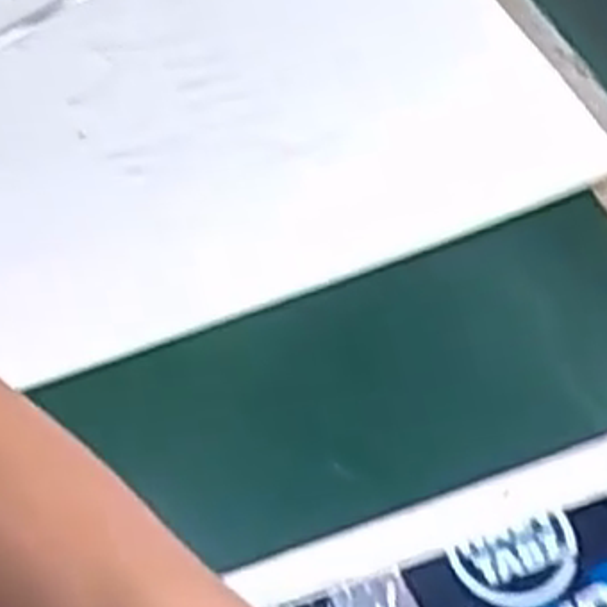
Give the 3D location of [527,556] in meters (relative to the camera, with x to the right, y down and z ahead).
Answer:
(0.070, 0.079, 0.411)

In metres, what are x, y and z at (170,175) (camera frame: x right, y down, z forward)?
(-0.053, -0.051, 0.510)

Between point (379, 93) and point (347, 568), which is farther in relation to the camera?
point (379, 93)

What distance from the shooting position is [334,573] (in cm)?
40.9

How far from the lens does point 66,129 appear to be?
52.2cm

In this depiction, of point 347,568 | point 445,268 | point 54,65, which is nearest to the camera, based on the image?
point 347,568

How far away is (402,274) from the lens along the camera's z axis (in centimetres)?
48.7

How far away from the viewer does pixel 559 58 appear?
1.820 feet

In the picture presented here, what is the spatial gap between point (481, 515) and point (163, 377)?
0.12 meters

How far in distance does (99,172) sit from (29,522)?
22.4 centimetres

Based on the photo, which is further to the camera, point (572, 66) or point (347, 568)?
point (572, 66)

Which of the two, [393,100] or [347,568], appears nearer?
[347,568]

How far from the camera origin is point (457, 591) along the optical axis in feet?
1.32

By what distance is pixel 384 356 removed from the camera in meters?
0.46

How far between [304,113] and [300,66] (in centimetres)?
2.6

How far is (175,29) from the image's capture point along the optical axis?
56.0 cm

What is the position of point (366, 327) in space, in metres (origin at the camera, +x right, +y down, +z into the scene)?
(0.023, 0.009, 0.471)

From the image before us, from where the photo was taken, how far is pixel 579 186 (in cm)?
50.6

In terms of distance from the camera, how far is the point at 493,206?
498 millimetres

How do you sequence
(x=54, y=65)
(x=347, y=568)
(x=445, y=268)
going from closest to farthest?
(x=347, y=568), (x=445, y=268), (x=54, y=65)

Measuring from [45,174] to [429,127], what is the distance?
0.15m

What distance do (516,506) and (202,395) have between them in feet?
0.37

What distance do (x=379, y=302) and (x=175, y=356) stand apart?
0.08 m
